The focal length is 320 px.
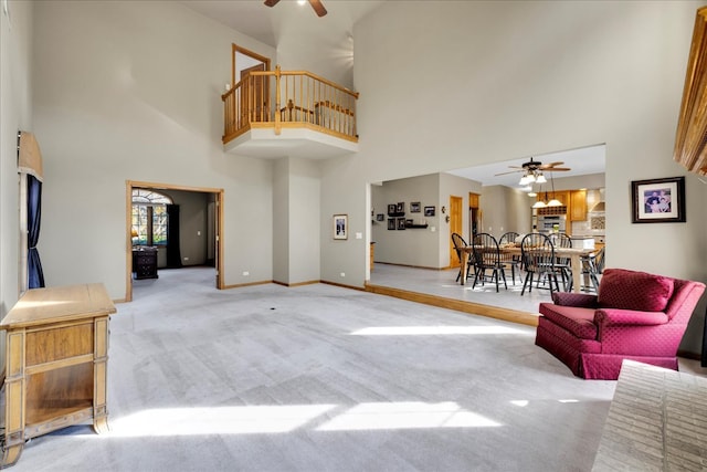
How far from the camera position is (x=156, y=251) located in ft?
25.9

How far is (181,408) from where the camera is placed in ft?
7.18

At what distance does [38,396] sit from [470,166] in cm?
531

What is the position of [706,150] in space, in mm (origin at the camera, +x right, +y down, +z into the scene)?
(2209, -532, 1980)

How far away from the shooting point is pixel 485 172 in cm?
825

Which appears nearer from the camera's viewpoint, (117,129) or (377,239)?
(117,129)

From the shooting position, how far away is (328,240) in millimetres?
7258

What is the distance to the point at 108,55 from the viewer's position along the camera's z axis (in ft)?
17.5

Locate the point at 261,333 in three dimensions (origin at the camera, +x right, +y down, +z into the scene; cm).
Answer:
(-110, 116, 378)

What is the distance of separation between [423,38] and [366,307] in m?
4.71

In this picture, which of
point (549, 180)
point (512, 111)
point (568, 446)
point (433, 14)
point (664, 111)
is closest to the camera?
point (568, 446)

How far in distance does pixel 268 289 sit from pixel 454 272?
4.95 meters

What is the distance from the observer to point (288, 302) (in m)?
5.39

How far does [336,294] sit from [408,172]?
2.64 metres

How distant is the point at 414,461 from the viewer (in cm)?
168

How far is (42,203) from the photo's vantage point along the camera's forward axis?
4797 millimetres

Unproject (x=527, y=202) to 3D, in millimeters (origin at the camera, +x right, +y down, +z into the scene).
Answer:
(6487, -1236, 11797)

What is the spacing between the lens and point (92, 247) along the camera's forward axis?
5.21 metres

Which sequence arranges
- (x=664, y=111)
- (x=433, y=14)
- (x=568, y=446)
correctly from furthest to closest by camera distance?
(x=433, y=14) > (x=664, y=111) > (x=568, y=446)

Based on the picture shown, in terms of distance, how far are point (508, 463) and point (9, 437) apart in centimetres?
264

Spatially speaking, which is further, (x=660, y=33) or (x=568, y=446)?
(x=660, y=33)

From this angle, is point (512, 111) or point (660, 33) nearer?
point (660, 33)

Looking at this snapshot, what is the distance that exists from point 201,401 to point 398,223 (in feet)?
27.2
